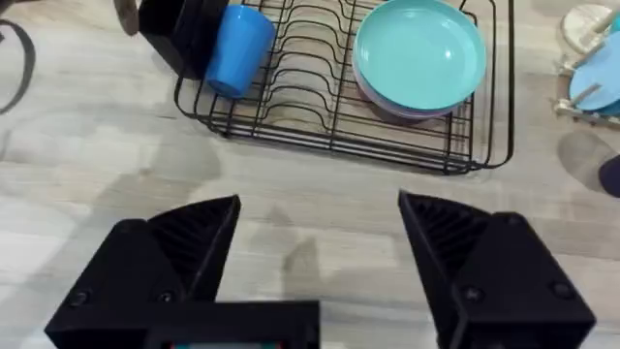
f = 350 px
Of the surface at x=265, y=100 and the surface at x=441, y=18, the surface at x=265, y=100 is lower.
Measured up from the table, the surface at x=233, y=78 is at 3 inches.
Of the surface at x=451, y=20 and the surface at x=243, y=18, the surface at x=451, y=20 is lower.
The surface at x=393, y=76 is 2 inches above the table.
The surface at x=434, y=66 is 2 inches above the table.
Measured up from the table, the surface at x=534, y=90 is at 0 inches.
